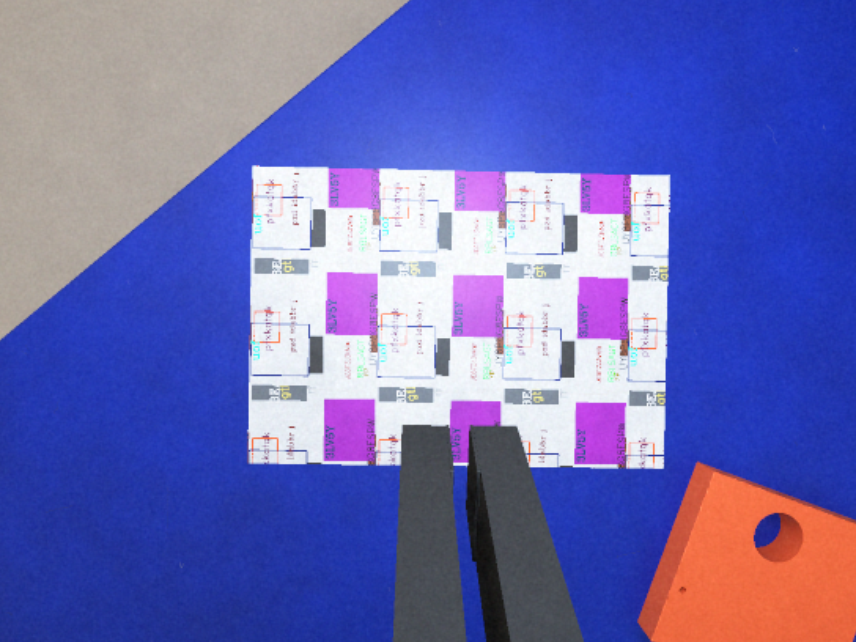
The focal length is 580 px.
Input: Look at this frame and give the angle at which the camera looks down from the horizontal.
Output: Approx. 86°
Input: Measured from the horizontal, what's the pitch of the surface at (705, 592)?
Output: Approx. 0°
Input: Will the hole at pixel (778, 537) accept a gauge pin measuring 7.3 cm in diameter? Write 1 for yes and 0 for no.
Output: 0
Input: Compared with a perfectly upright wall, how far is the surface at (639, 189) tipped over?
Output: Approx. 90°
